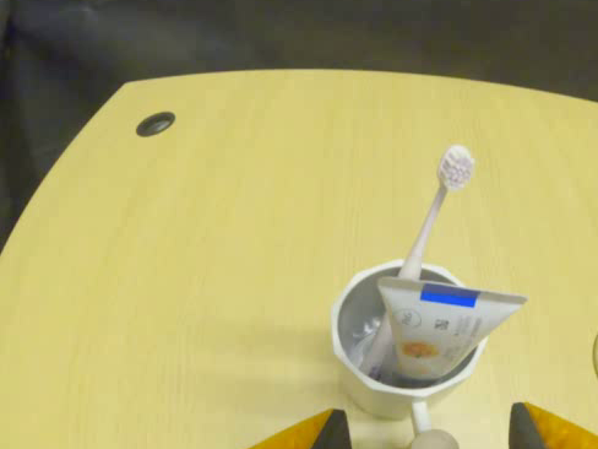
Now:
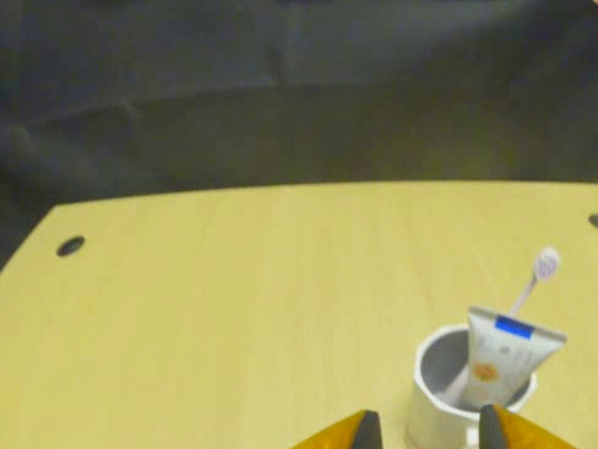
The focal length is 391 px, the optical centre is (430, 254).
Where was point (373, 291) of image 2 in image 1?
[545, 204]
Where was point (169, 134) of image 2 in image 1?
[281, 9]
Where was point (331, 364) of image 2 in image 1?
[522, 278]
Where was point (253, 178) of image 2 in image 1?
[373, 67]
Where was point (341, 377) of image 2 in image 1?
[534, 292]
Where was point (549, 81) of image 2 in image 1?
out of view
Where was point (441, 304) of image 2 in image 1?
out of view
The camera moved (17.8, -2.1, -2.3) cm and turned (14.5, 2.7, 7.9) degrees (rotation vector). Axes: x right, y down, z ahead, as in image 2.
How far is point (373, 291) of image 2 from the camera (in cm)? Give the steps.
Same point in image 1: (545, 204)
Lens distortion: too large to triangulate
Estimated depth ≈ 46.8 cm
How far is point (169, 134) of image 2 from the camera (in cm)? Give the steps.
Same point in image 1: (281, 9)
Lens distortion: too large to triangulate
Estimated depth ≈ 60.0 cm
